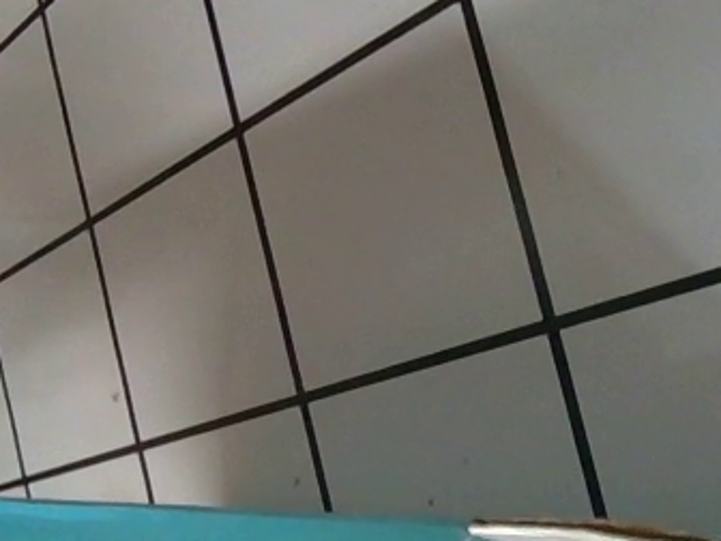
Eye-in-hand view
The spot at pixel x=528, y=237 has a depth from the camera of 242 mm.
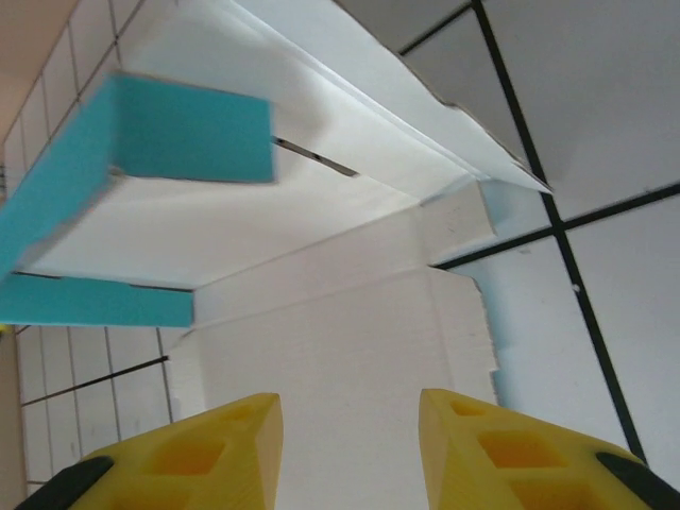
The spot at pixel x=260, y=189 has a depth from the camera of 154 mm.
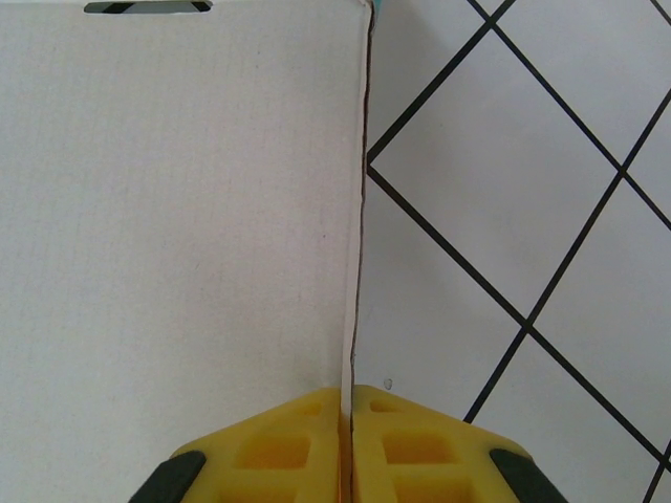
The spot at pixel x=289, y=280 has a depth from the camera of 142 mm.
